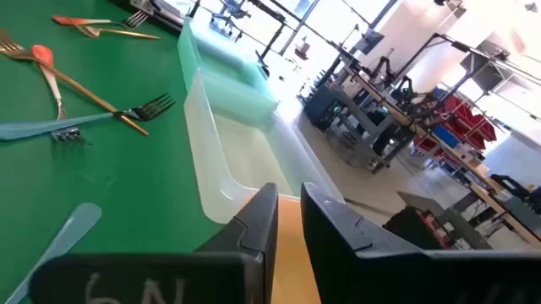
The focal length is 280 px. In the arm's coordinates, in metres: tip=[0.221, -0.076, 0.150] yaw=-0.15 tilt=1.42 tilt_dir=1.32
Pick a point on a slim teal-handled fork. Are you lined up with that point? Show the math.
Slim teal-handled fork: pixel (13, 130)
Going straight down, the gripper lands: below the picture
Error right in the picture ≈ -0.169 m
Error up in the picture ≈ 0.120 m
Picture right, in the arm's axes = (cos(yaw), sin(yaw)) = (cos(-0.15), sin(-0.15)) = (0.989, -0.149)
Picture up, in the arm's axes = (-sin(yaw), cos(yaw)) = (0.149, 0.989)
Move = error right × picture right + error up × picture up = -0.169 × (0.989, -0.149) + 0.120 × (0.149, 0.989) = (-0.149, 0.144) m
Goal = tip + move = (0.221, -0.076) + (-0.149, 0.144) = (0.072, 0.068) m
Distance to move = √((-0.149)² + 0.144²) = 0.207 m
Lined up (within 0.02 m)? 0.207 ≥ 0.02, so no
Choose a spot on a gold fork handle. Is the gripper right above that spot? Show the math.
Gold fork handle: pixel (102, 102)
Going straight down, the gripper lands: below the picture
Error right in the picture ≈ -0.145 m
Error up in the picture ≈ 0.215 m
Picture right, in the arm's axes = (cos(yaw), sin(yaw)) = (cos(-0.15), sin(-0.15)) = (0.989, -0.149)
Picture up, in the arm's axes = (-sin(yaw), cos(yaw)) = (0.149, 0.989)
Move = error right × picture right + error up × picture up = -0.145 × (0.989, -0.149) + 0.215 × (0.149, 0.989) = (-0.111, 0.234) m
Goal = tip + move = (0.221, -0.076) + (-0.111, 0.234) = (0.110, 0.158) m
Distance to move = √((-0.111)² + 0.234²) = 0.259 m
Lined up (within 0.02 m)? 0.259 ≥ 0.02, so no
